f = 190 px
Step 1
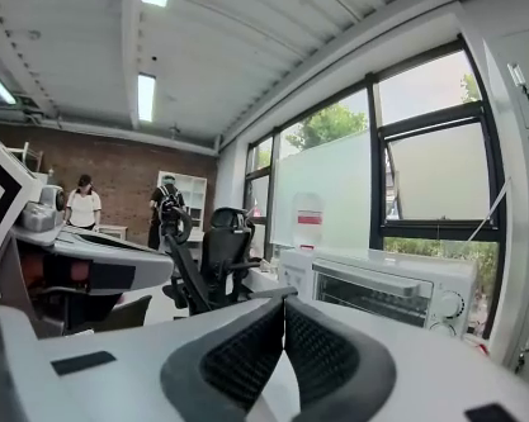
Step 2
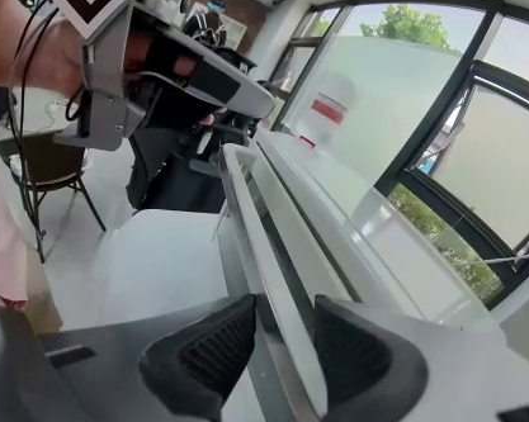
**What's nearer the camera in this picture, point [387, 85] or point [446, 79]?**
point [446, 79]

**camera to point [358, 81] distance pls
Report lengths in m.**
~1.37 m

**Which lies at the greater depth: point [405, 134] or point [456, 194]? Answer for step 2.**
point [405, 134]

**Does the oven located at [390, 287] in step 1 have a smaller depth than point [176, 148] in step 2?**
yes

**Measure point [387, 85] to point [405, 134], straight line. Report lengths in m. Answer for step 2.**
~0.48 m

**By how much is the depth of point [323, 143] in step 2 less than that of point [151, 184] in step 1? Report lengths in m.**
2.55 m

